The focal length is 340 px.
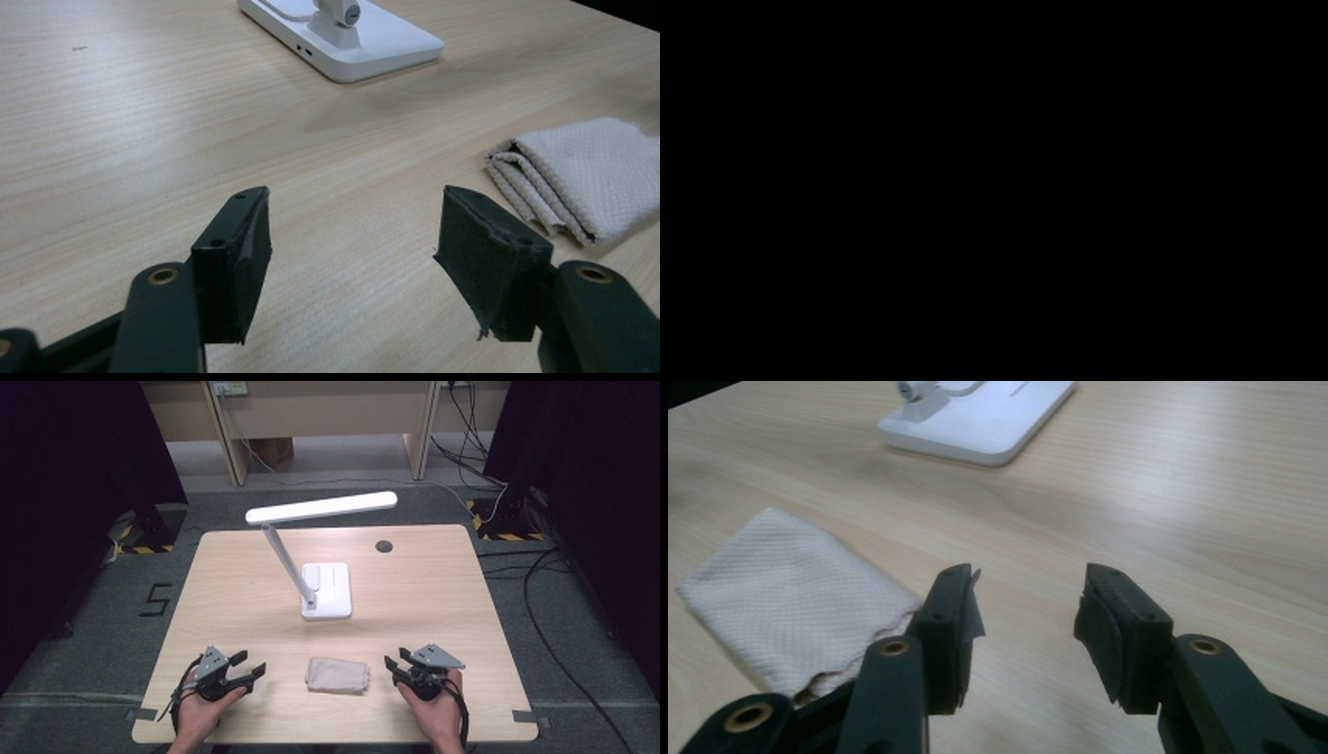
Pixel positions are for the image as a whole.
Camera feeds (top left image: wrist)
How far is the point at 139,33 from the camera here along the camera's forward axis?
264 millimetres

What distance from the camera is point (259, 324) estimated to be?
11.9cm

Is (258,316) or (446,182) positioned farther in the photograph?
(446,182)

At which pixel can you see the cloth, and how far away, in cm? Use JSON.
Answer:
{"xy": [580, 176], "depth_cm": 18.2}

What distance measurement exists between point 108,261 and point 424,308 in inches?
4.84

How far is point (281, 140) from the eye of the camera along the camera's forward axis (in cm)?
19.1

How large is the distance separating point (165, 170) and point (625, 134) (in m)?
0.27

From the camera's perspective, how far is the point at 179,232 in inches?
5.57

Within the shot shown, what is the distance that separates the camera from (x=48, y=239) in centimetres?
13.2

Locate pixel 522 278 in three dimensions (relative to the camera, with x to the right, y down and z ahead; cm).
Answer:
(4.0, 1.9, 7.0)

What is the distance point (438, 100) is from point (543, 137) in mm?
75

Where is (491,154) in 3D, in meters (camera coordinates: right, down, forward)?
(0.093, -0.019, 0.194)

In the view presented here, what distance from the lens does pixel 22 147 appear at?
0.542 ft

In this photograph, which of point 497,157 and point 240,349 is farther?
point 497,157

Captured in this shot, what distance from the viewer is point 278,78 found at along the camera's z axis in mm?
239

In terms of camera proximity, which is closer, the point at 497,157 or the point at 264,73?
the point at 497,157

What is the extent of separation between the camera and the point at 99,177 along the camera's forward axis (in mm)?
157

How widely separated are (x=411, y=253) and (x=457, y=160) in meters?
0.08
